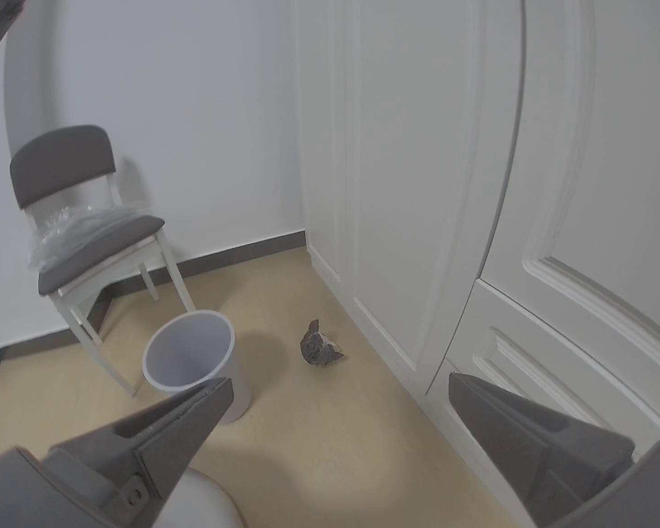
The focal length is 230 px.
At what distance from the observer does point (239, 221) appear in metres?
1.103

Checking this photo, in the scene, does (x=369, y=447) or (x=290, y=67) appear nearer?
(x=369, y=447)

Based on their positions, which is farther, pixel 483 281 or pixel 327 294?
pixel 327 294

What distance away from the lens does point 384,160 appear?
419 millimetres

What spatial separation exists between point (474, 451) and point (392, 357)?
31.6 cm

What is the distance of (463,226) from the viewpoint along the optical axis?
11.66 inches

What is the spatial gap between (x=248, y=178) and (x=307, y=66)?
56.6 centimetres

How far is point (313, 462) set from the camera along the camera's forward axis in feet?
1.480

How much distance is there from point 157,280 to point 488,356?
1.338 m

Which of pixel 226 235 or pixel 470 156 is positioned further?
pixel 226 235

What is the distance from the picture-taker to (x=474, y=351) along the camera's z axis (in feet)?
1.048

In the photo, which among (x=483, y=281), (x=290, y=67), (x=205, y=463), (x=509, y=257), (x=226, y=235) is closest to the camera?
(x=509, y=257)

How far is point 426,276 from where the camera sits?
0.399 metres

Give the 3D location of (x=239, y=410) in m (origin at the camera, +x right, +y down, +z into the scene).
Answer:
(-0.237, 0.377, 0.527)

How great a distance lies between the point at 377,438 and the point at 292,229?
1.024m

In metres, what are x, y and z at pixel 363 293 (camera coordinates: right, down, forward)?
(0.095, 0.085, 0.661)

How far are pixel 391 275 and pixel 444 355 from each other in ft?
0.653

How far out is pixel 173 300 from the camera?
3.139 ft

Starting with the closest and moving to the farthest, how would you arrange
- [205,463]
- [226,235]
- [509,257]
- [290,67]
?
[509,257], [205,463], [290,67], [226,235]

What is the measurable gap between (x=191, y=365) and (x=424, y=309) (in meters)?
0.634

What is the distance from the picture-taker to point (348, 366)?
2.237 ft

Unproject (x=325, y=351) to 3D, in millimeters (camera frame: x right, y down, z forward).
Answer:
(-12, 233, 609)

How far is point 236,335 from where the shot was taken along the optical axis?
2.605ft
